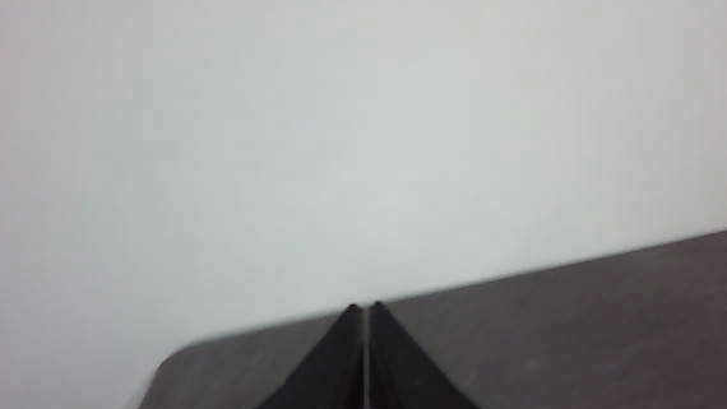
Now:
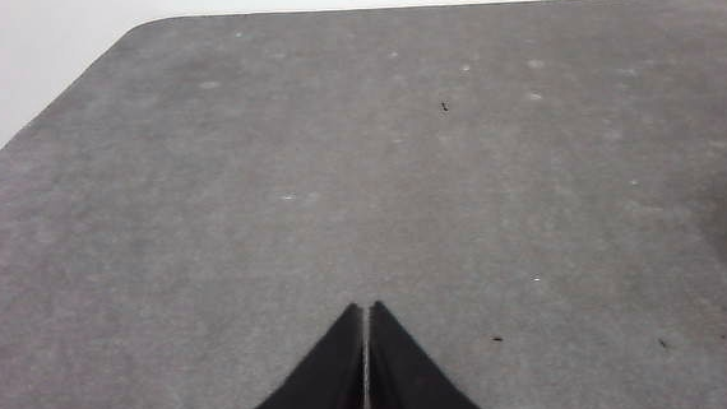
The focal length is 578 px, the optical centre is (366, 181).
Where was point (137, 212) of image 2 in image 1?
out of view
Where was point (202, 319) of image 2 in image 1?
out of view
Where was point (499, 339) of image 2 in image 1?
out of view
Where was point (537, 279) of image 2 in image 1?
out of view
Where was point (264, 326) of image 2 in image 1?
out of view
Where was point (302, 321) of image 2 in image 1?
out of view
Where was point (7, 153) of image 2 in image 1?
out of view
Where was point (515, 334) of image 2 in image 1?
out of view
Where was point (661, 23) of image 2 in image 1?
[618, 298]
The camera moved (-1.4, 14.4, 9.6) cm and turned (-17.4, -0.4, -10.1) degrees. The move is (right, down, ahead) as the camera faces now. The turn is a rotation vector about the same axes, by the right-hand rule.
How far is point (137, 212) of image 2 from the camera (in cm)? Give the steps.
In image 1: out of view, so can't triangulate
Depth by eye: about 35.9 cm
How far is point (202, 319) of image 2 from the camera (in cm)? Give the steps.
In image 1: out of view, so can't triangulate
Depth by eye: about 28.2 cm
